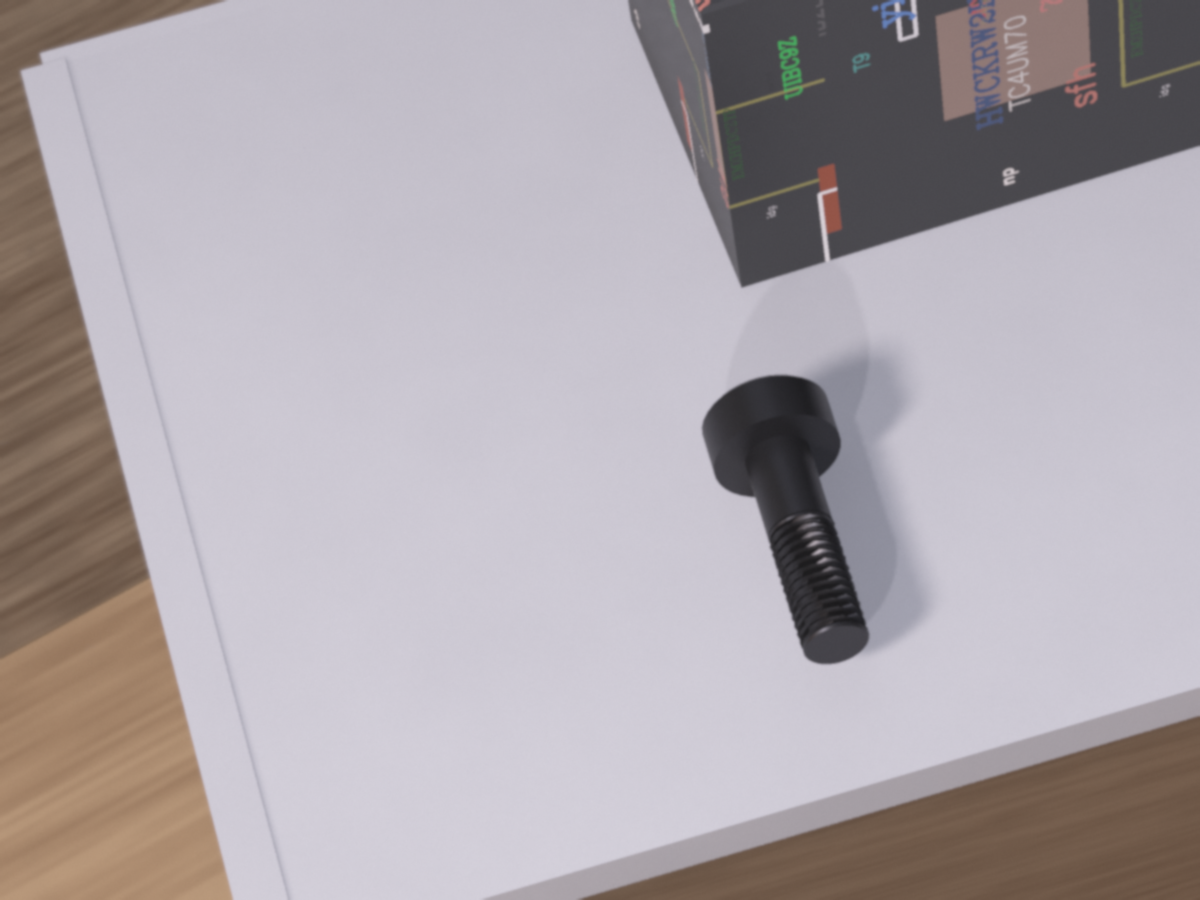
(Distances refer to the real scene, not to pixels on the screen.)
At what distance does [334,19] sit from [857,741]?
0.195m

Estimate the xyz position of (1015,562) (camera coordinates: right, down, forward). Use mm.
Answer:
(71, 19, 770)

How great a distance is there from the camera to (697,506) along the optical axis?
2.576 feet

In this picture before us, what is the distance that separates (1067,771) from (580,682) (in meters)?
0.110

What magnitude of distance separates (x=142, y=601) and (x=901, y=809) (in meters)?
0.414

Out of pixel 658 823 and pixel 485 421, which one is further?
pixel 485 421

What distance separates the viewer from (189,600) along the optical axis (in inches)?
30.92

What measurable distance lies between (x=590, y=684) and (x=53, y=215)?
1.720 m

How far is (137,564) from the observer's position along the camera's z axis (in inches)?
90.82

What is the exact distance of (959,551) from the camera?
77.3cm

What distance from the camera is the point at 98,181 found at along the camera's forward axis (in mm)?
845

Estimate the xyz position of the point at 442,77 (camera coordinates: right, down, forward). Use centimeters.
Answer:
(-3.0, -7.1, 85.0)

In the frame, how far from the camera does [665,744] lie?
2.484 feet

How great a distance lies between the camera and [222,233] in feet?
2.736

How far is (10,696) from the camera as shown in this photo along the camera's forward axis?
3.878 feet

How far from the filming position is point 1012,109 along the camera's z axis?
79.4 centimetres

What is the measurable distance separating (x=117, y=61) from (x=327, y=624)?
0.464ft

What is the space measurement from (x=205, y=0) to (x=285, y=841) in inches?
71.39

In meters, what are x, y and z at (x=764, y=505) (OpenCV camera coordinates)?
(0.028, 0.009, 0.766)
